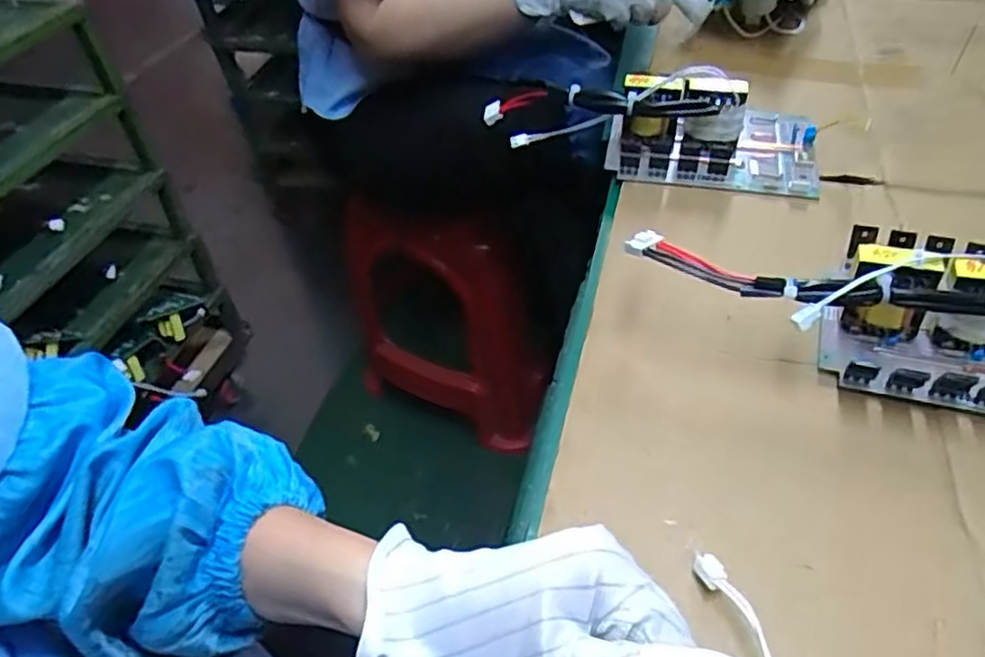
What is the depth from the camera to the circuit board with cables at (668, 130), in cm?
54.3
